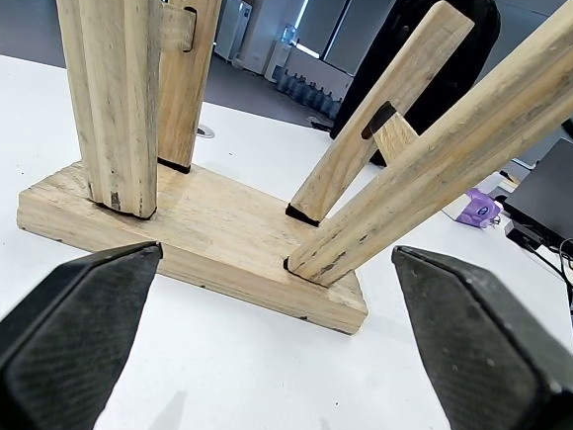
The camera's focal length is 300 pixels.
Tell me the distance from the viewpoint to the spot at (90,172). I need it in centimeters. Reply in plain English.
18.4 centimeters from the camera.
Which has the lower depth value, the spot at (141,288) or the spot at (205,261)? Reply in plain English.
The spot at (141,288), I think.
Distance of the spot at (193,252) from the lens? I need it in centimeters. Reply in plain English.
I'd say 19.4 centimeters.
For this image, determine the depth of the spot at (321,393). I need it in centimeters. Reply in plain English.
17.8 centimeters, roughly.
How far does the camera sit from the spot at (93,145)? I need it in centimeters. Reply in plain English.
The camera is 17.5 centimeters from the spot at (93,145).
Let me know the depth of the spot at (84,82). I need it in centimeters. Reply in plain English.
It's about 15.7 centimeters away.
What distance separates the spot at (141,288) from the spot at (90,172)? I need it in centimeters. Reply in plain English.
13.1 centimeters or so.
